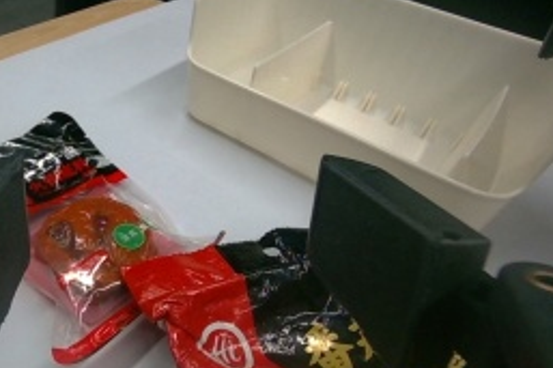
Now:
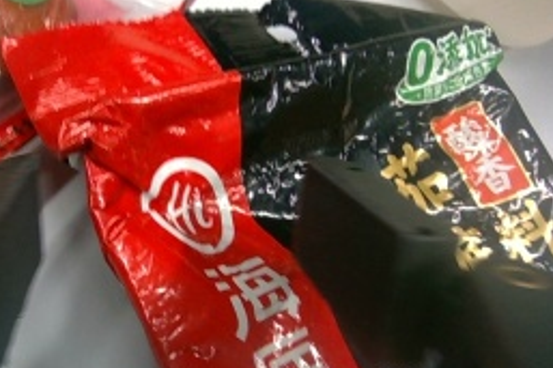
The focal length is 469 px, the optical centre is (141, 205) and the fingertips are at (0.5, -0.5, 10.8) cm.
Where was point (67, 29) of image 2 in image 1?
[153, 259]
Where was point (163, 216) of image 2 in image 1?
[210, 353]
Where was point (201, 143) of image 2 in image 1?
[227, 313]
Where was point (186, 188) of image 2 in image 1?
[222, 339]
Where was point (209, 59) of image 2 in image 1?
[229, 269]
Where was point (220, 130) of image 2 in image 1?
[238, 305]
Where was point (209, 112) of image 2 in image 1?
[230, 296]
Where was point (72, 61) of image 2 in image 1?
[156, 275]
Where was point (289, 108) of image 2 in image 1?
[278, 292]
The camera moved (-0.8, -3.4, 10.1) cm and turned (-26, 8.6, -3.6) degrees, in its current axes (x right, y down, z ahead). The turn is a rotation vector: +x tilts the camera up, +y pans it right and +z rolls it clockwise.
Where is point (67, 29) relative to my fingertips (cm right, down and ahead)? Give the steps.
Match in image 1: (153, 259)
Lens distortion: small, but the point shifts too little to triangulate reliably
Estimated depth ≈ 11.9 cm
Right of the camera = (x - centre x) × depth / focal length = (67 - 141) × 11.9 / 469 = -1.9 cm
Down from the camera = (y - centre y) × depth / focal length = (29 - 205) × 11.9 / 469 = -4.5 cm
From the fingertips = (right, down, depth) - fingertips = (-1.9, -4.5, 11.9) - (0.5, -0.5, 10.8) = (-2.4, -4.0, 1.1) cm
Would closing now pinch that exact spot? no
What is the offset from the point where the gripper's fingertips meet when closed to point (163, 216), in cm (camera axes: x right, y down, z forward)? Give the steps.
Match in image 1: (210, 353)
Lens distortion: small
Without the rotation = (210, 353) rotated by (26, -8.6, 3.6) degrees = (134, 136)
Disparity in y = 136 - 216 = -80 px
Pixels from centre = 136 - 205 = -69 px
Depth = (focal length × move down - pixels from centre × move ahead) / disparity = (469 × (-3.4) - (-69) × 10.1) / (-80) = (-1594.6 - (-696.9)) / (-80) = -897.7 / (-80) = 11.2 cm
Right of the camera = (x - centre x) × depth / focal length = (163 - 141) × 11.2 / 469 = 0.5 cm
Down from the camera = (y - centre y) × depth / focal length = (216 - 205) × 11.2 / 469 = 0.3 cm
From the fingertips = (right, down, depth) - fingertips = (0.5, 0.3, 11.2) - (0.5, -0.5, 10.8) = (0.0, 0.8, 0.4) cm
Would closing now pinch that exact spot? yes
